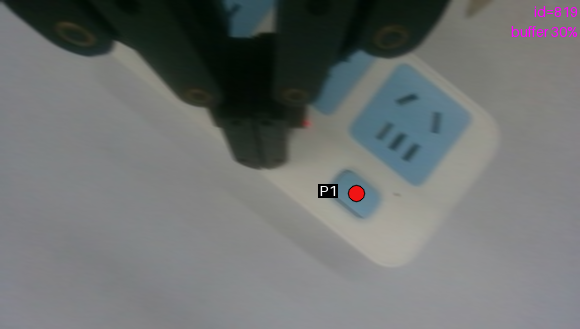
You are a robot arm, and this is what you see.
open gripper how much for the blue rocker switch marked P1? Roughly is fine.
about 1 centimeter
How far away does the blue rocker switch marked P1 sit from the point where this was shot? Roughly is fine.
about 11 centimeters
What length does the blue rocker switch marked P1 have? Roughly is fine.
about 2 centimeters
